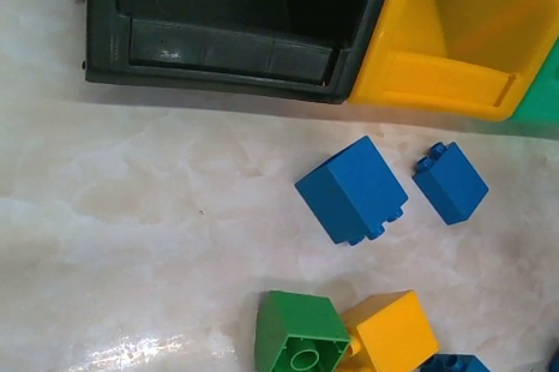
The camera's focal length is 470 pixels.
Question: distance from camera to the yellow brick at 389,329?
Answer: ~21.4 centimetres

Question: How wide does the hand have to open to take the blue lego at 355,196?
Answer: ~4.3 centimetres

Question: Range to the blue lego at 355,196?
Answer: ~22.0 centimetres

